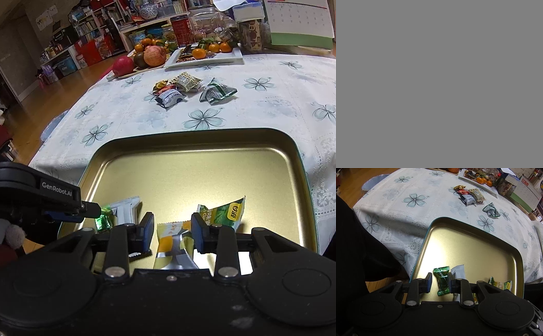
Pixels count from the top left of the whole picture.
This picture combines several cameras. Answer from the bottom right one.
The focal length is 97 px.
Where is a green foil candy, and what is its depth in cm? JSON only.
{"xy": [442, 281], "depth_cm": 17.9}
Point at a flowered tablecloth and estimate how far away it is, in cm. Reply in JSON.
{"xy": [400, 206], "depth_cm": 25.0}
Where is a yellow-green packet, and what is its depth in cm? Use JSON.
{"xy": [501, 284], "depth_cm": 19.1}
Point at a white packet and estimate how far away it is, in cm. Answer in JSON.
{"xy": [458, 271], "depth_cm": 18.8}
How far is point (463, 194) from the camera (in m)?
0.335
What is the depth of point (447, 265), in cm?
21.0
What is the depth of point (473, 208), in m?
0.315
